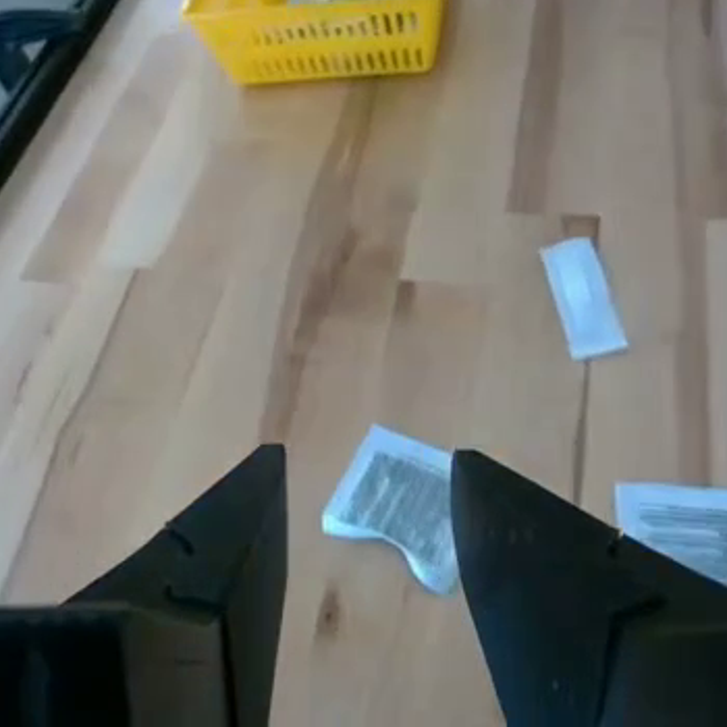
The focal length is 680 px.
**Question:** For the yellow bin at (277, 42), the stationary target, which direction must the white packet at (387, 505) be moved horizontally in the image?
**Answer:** Left.

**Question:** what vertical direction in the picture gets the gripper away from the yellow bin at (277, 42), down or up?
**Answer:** Down.

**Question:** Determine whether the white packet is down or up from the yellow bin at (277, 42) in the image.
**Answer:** Down.

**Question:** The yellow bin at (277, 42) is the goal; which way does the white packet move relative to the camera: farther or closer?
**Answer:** Farther.

